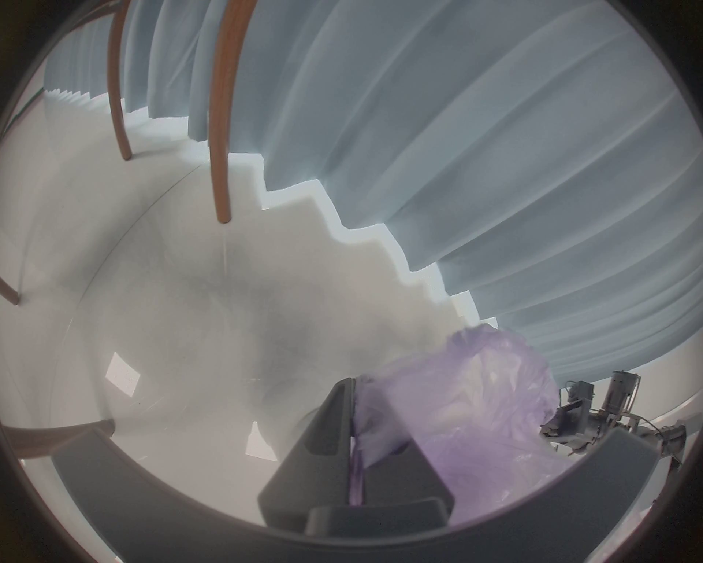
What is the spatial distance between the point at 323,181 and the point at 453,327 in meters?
0.55

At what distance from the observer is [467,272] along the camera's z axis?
1.539 ft

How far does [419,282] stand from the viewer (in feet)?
1.69

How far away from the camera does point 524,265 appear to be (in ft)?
1.16

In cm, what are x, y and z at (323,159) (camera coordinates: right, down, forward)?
(-6.3, -27.5, 37.6)

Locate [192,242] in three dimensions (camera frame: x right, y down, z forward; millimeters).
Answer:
(-281, -71, 271)

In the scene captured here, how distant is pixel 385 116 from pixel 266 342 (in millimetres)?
428

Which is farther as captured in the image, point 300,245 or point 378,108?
point 300,245

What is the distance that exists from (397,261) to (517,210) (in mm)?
306

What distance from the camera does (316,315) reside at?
0.34 meters

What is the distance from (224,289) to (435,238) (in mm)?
437

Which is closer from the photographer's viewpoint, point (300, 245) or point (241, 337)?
point (241, 337)

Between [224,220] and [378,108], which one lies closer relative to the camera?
[378,108]

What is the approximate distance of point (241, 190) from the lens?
1.155 feet

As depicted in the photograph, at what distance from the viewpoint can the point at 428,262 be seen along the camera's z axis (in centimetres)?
45.6

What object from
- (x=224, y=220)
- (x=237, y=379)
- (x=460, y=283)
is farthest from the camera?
(x=460, y=283)

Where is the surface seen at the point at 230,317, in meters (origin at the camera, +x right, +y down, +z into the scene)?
(-0.194, 0.056, 0.269)

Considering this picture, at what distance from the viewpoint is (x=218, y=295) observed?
0.885 feet

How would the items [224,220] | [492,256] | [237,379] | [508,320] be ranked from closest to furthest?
[237,379] → [224,220] → [492,256] → [508,320]

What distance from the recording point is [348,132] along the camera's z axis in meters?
0.32

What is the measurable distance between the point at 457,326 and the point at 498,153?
471mm

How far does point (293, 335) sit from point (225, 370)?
0.12 meters

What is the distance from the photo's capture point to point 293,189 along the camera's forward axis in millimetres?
421
